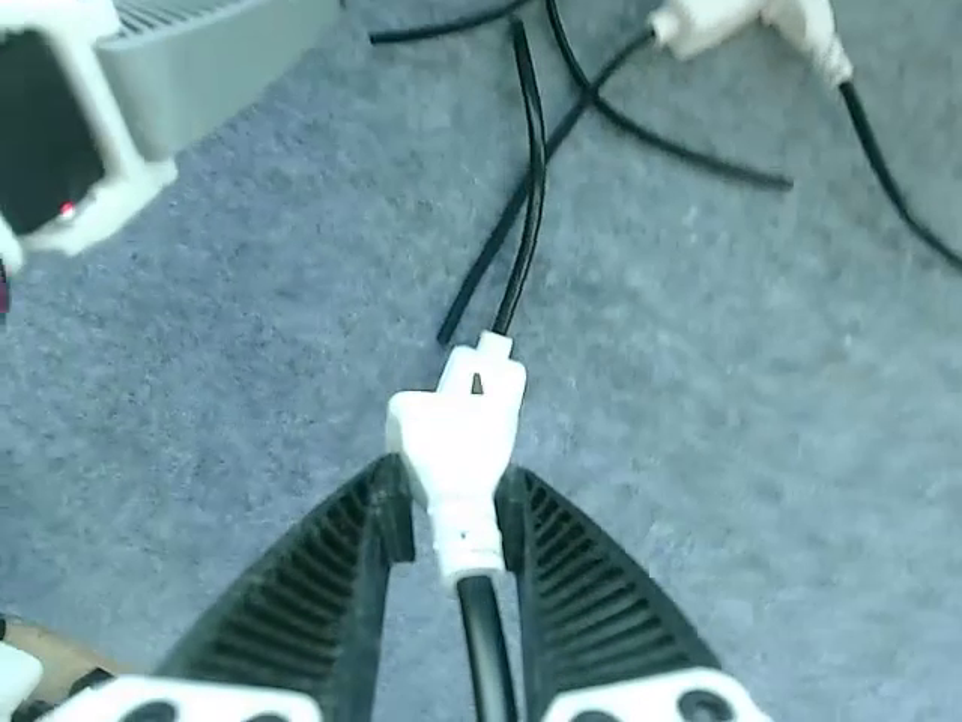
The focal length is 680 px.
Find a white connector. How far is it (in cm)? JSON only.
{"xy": [453, 435], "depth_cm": 12.9}
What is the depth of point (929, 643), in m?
0.247
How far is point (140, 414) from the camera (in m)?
0.252
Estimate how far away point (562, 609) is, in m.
0.091
